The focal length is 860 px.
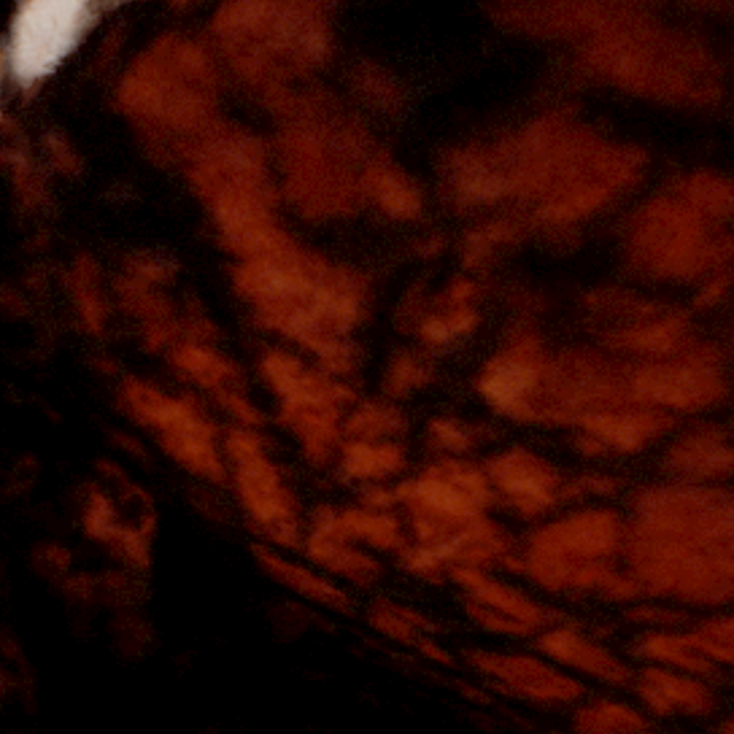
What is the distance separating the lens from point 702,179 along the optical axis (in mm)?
2225

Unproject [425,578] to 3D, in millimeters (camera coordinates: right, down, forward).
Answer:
(219, 869, 3617)

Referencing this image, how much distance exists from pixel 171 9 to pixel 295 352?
1.20 m

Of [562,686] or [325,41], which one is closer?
[325,41]

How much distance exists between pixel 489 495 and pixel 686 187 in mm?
1342

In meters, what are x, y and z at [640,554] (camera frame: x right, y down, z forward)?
(0.91, 0.64, 3.09)

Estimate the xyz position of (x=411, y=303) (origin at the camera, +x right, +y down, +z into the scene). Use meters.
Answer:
(0.13, -0.20, 2.73)

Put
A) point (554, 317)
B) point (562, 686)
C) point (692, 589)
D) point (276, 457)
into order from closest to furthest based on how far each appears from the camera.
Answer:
point (554, 317) → point (692, 589) → point (276, 457) → point (562, 686)

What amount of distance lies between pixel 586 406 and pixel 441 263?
2.11ft

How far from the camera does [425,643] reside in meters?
4.19

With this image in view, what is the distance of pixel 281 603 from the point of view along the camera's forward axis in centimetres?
451

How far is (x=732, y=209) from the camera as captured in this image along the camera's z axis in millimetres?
2263

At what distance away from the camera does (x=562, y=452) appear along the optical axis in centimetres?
291

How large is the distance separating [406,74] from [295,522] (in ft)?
6.76

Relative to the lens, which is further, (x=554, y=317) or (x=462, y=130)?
(x=554, y=317)

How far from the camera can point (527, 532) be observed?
3.22 m

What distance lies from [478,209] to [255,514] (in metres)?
1.88

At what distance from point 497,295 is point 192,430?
4.99 feet

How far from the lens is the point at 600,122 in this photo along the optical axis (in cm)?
217

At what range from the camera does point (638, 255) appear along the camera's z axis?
236cm

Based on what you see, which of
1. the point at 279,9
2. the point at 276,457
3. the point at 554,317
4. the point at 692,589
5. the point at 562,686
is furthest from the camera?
the point at 562,686

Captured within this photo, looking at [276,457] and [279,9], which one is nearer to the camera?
[279,9]

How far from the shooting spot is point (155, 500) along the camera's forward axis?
4.01 meters
